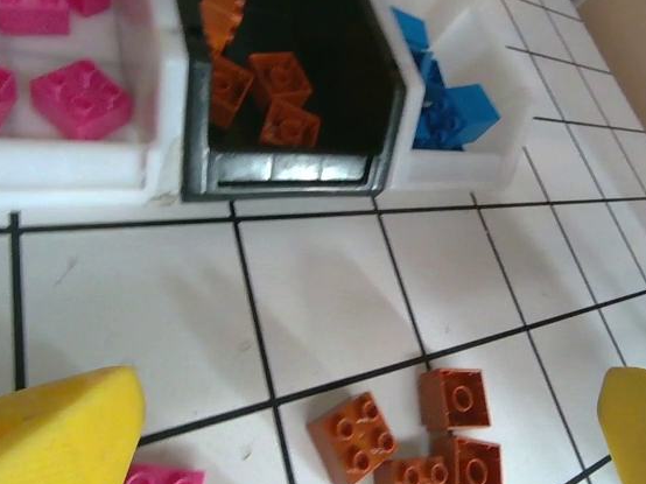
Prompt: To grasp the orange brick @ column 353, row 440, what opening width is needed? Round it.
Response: Around 3 cm, I'd say.

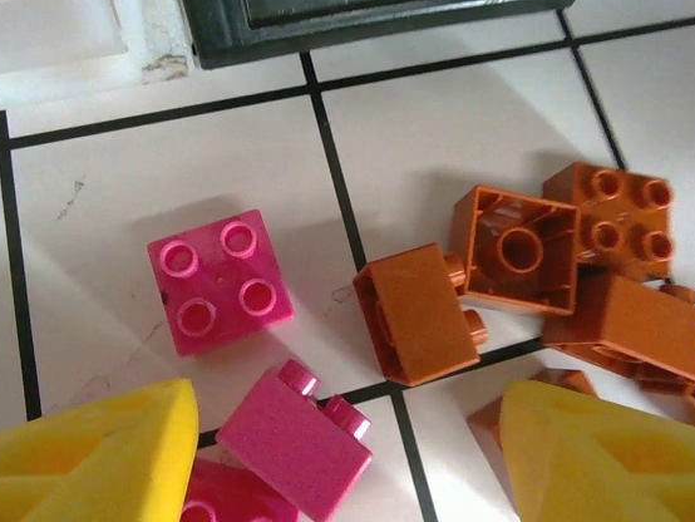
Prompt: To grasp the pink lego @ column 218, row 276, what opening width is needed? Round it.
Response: Around 3 cm, I'd say.

